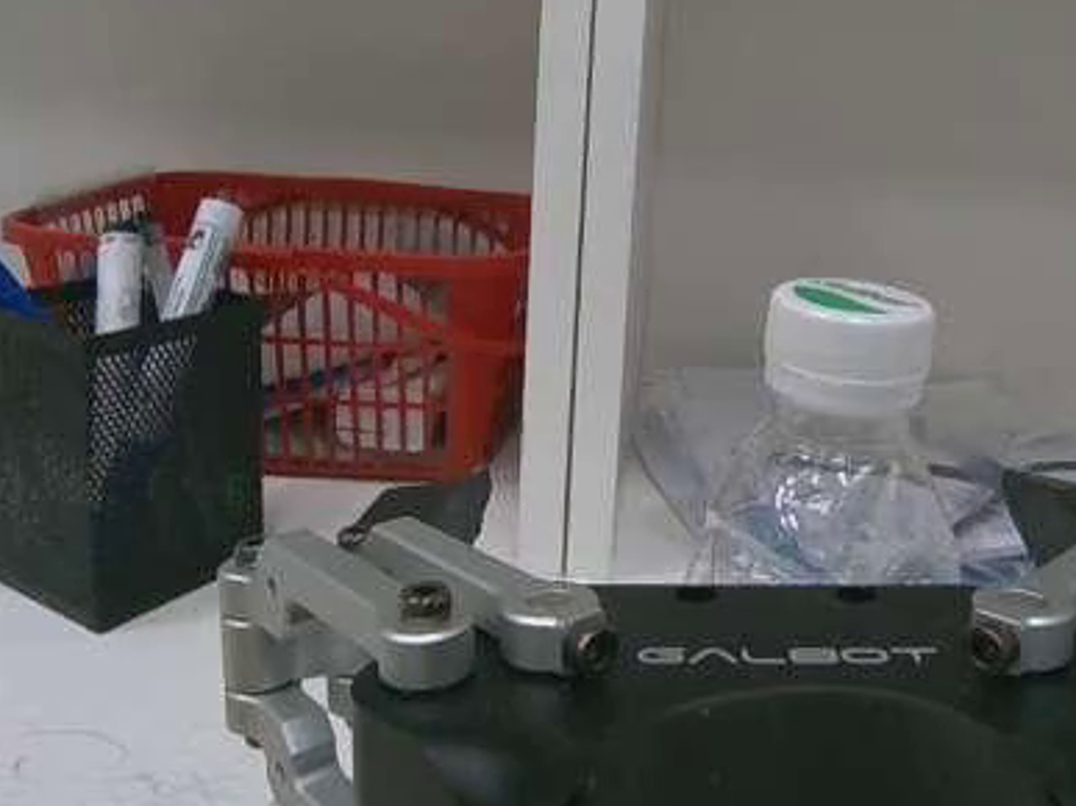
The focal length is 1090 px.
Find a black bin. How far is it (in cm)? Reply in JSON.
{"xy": [118, 440], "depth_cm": 37.9}
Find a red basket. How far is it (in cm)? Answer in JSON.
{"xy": [390, 282], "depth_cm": 48.4}
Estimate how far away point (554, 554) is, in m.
0.441
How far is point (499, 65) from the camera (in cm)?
63.8
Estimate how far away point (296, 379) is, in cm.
50.6
